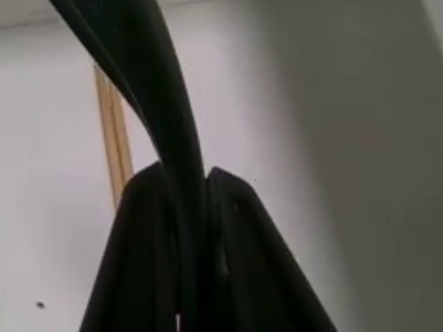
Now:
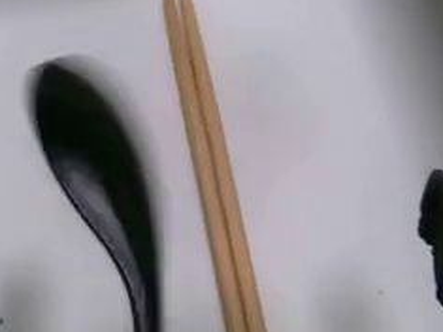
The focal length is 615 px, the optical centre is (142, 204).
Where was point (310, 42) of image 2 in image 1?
[198, 90]
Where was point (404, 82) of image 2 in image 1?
[260, 117]
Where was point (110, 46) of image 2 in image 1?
[64, 91]
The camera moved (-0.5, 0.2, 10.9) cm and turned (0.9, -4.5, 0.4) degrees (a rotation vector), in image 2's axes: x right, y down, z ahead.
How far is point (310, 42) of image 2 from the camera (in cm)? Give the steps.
In image 1: (198, 90)
Lens distortion: small
Corrected for the turn = (198, 90) rotated by (-0.9, 4.5, -0.4) degrees = (246, 98)
Shift in x = 246 − 310 = -64 px
Pixels from centre = 246 − 142 = 104 px
Depth = (focal length × move right − pixels from centre × move ahead) / shift = (615 × (-0.5) − 104 × 10.9) / (-64) = (-307.5 − 1133.6) / (-64) = -1441.1 / (-64) = 22.5 cm
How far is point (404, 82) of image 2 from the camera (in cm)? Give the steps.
In image 1: (260, 117)
Lens distortion: small
Corrected for the turn = (260, 117) rotated by (-0.9, 4.5, -0.4) degrees = (310, 124)
Shift in x = 310 − 404 = -94 px
Pixels from centre = 310 − 142 = 168 px
Depth = (focal length × move right − pixels from centre × move ahead) / shift = (615 × (-0.5) − 168 × 10.9) / (-94) = (-307.5 − 1831.2) / (-94) = -2138.7 / (-94) = 22.8 cm
